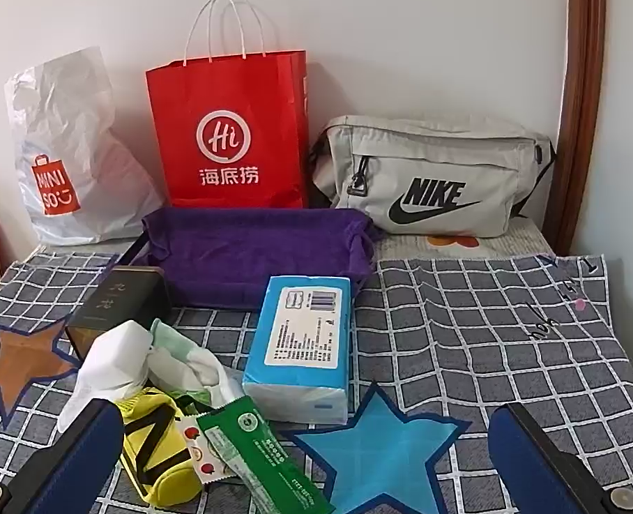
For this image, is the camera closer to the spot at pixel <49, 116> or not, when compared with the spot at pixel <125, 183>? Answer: yep
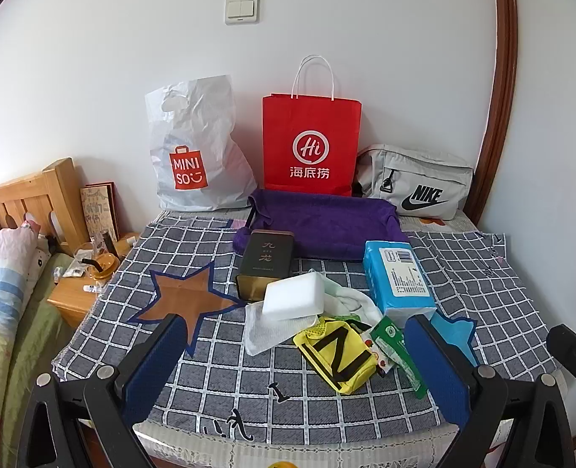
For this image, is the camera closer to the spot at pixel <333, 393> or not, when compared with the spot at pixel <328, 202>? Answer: yep
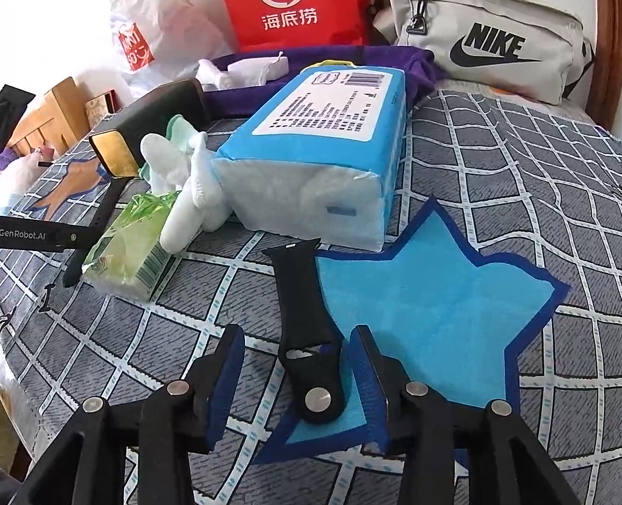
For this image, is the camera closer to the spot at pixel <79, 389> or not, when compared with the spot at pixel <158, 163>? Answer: yep
